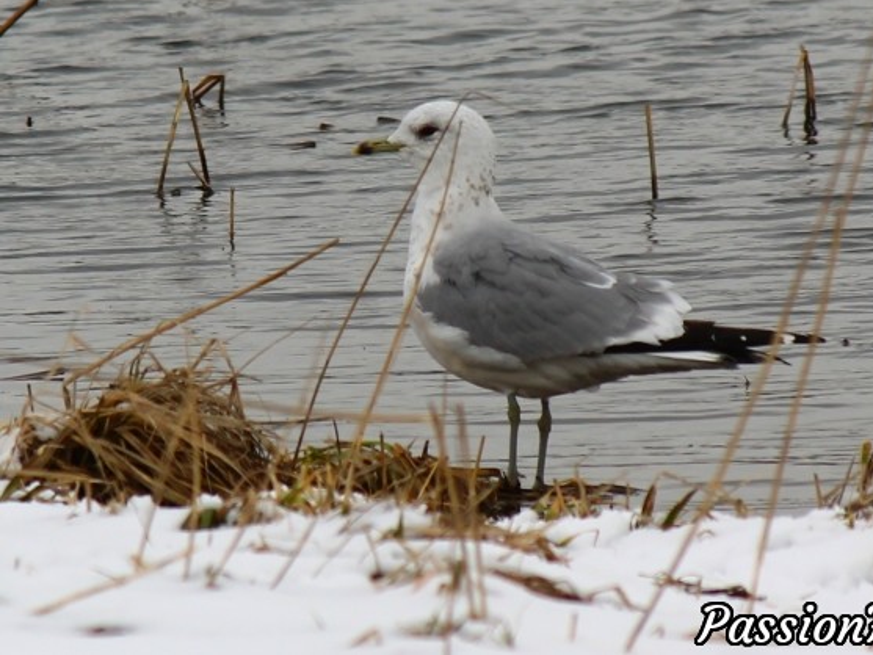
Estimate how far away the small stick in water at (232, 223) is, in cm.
1985.9
